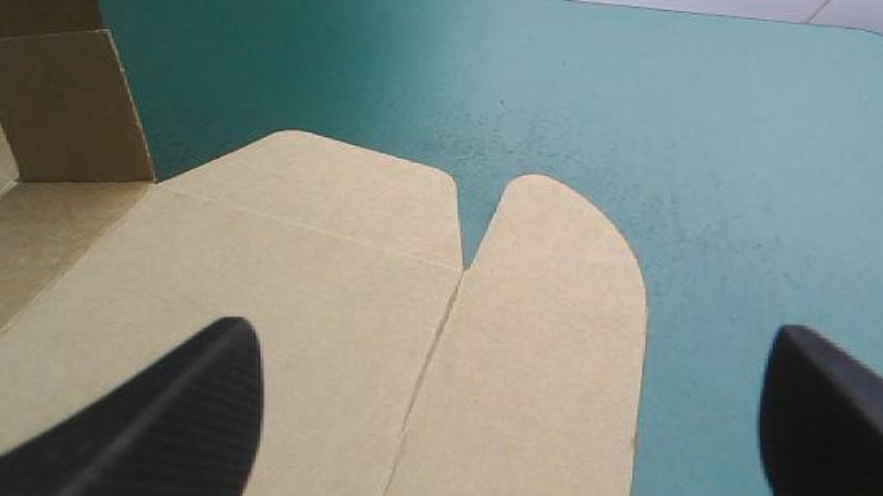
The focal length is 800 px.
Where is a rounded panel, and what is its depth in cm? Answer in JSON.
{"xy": [523, 365], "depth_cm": 38.4}
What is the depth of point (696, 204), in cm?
51.0
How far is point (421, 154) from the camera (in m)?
0.531
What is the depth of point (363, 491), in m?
0.321
